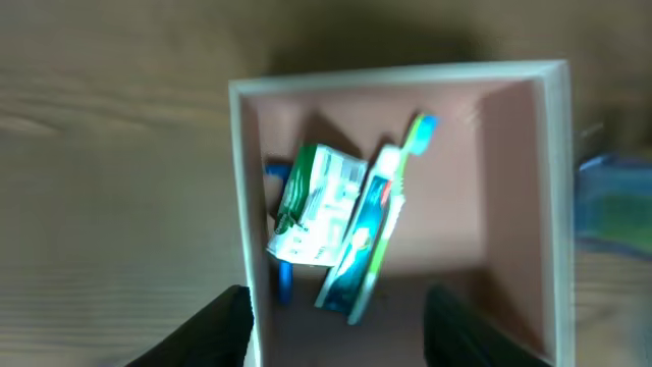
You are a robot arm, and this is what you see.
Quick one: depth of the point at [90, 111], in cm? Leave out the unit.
25.8
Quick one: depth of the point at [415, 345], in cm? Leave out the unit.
29.2
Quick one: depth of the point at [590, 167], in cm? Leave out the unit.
28.5
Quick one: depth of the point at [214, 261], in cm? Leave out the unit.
27.4
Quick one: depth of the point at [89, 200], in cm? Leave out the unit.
26.3
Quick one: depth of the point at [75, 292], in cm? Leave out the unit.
26.8
